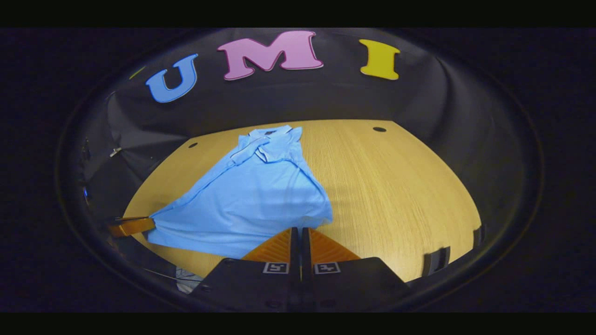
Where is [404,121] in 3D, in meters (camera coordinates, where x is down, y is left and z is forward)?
(-0.363, -0.598, 0.531)

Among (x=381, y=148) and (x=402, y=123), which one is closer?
(x=381, y=148)

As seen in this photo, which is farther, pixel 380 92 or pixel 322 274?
pixel 380 92

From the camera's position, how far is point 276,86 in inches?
17.63

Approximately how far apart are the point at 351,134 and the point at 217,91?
63.0cm

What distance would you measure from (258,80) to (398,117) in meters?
0.732

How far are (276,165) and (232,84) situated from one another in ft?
1.553

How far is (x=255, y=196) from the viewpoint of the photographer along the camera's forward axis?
28.9cm

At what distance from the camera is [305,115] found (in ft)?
2.013

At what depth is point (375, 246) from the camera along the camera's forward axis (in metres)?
0.177

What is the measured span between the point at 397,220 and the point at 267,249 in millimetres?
239

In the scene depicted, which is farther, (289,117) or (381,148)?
(289,117)

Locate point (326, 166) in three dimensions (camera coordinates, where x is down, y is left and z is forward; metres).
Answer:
(-0.036, -0.071, 0.356)

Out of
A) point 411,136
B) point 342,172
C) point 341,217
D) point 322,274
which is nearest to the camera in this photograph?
point 322,274

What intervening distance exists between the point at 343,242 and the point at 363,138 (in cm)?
41.6

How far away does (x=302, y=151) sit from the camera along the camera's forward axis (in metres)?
0.421

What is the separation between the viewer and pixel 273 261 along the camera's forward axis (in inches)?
3.13

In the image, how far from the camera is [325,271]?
0.062 metres

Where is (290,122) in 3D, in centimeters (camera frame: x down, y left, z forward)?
(-31.3, 3.9, 64.2)

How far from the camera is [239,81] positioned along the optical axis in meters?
0.390

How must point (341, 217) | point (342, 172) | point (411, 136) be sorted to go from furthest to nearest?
point (411, 136), point (342, 172), point (341, 217)

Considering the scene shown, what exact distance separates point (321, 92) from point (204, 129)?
2.179 ft

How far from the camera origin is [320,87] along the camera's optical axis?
0.458 meters
